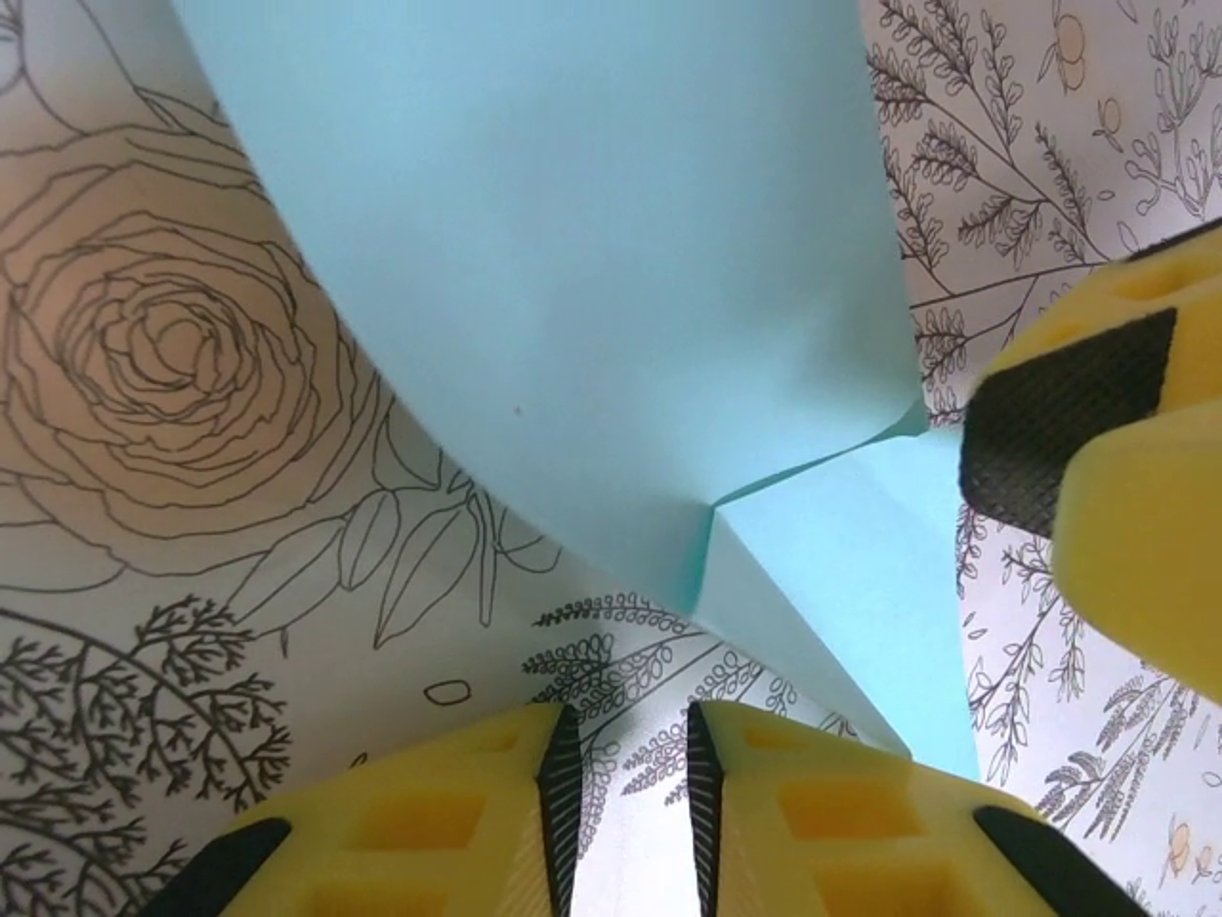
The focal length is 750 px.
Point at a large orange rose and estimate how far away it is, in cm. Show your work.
Position in the image: (193, 402)
Edge pixels: (98, 131), (228, 559)
Apparent size = sqrt((228 - 98)**2 + (559 - 131)**2) = 447 px
Actual size ~ 4.0 cm
Distance from the camera = focal length * actual size / apparent size = 750 * 4.0 / 447 = 6.7 cm
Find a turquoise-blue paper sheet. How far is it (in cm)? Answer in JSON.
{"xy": [596, 224], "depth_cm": 8.9}
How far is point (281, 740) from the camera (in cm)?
7.7
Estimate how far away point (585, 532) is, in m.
0.093
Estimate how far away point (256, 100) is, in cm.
7.1
